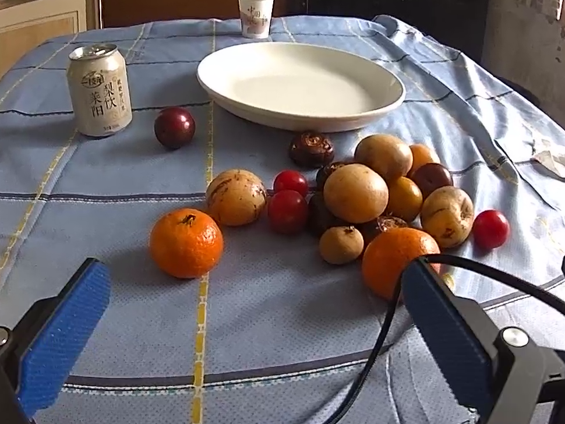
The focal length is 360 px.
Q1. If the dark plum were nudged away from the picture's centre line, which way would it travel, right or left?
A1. left

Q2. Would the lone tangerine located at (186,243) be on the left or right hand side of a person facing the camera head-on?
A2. right

